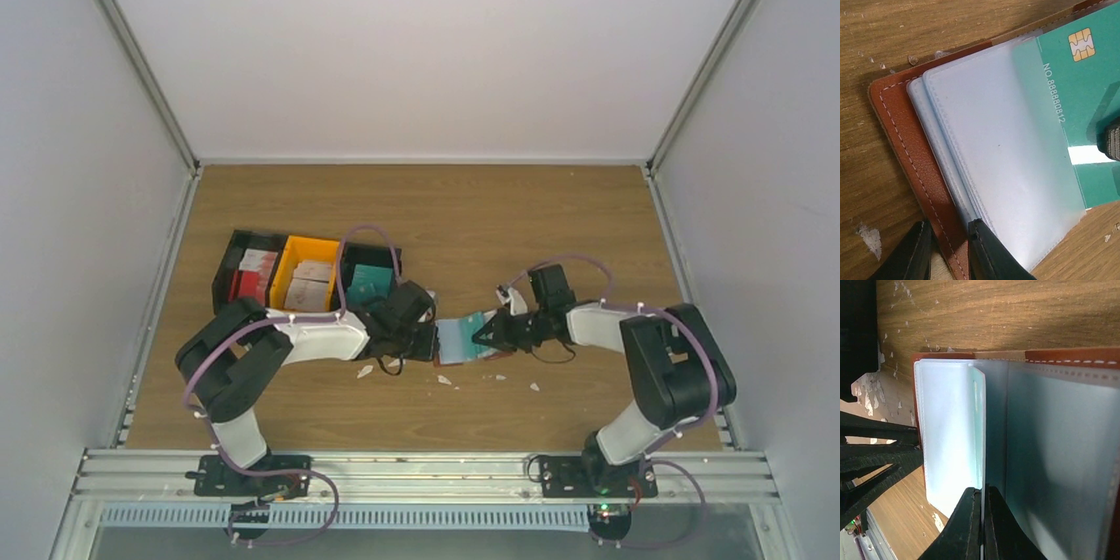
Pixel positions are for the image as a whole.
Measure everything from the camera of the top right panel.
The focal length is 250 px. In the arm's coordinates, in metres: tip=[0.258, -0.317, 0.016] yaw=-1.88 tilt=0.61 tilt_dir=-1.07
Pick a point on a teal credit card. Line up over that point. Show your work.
Teal credit card: pixel (1098, 83)
Going straight down, the gripper lands at: (947, 234)
Gap right in the picture ≈ 0.061 m
Gap up in the picture ≈ 0.060 m
Picture right, in the arm's axes = (cos(yaw), sin(yaw)) = (cos(-1.88), sin(-1.88)) = (-0.304, -0.953)
Picture up, in the arm's axes = (-sin(yaw), cos(yaw)) = (0.953, -0.304)
Move = gap right × picture right + gap up × picture up = 0.061 × (-0.304, -0.953) + 0.060 × (0.953, -0.304) = (0.039, -0.076) m
Goal = tip + move = (0.258, -0.317) + (0.039, -0.076) = (0.297, -0.393) m
Distance to move = √(0.039² + (-0.076)²) = 0.085 m
Lined up to begin with (within 0.02 m)? 0.085 ≥ 0.02, so no
